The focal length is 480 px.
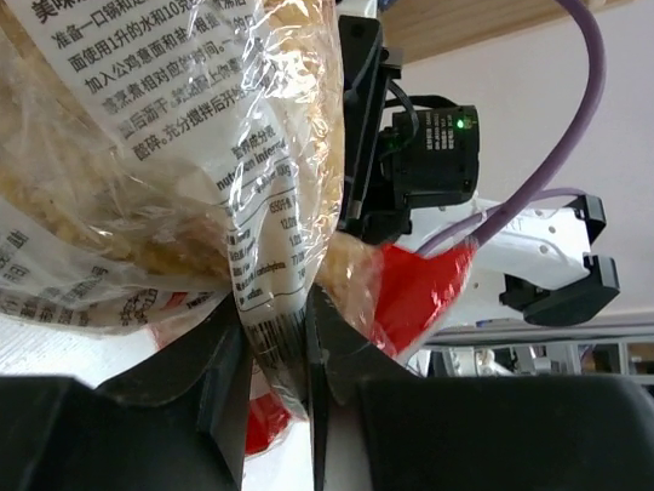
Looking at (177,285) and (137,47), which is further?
(177,285)

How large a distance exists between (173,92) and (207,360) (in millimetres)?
55

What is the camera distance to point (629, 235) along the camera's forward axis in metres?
0.862

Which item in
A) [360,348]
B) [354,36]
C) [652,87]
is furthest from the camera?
[652,87]

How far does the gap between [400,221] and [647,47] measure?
644mm

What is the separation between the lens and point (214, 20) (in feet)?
0.318

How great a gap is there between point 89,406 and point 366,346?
0.212ft

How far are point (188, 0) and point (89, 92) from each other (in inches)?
1.07

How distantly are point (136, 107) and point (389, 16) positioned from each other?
1.715 feet

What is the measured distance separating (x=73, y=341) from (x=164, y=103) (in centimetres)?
33.4

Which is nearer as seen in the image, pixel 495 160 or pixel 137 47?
pixel 137 47

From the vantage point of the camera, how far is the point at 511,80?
30.79 inches

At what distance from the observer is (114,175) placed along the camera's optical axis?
0.103 metres

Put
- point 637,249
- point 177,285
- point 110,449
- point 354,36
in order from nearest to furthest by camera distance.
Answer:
point 110,449
point 177,285
point 354,36
point 637,249

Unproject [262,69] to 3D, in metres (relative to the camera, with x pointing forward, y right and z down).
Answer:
(0.107, -0.015, -0.040)

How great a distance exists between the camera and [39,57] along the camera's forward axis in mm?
88

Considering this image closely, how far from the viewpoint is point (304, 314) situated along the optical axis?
0.383 ft

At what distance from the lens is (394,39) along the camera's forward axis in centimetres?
54.7

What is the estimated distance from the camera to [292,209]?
11.3 cm

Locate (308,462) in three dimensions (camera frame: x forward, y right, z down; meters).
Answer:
(0.683, -0.028, 0.313)

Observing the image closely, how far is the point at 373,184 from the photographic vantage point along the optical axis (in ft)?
1.132

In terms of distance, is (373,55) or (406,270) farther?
(373,55)

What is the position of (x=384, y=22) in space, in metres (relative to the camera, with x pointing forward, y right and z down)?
(0.550, 0.067, -0.260)
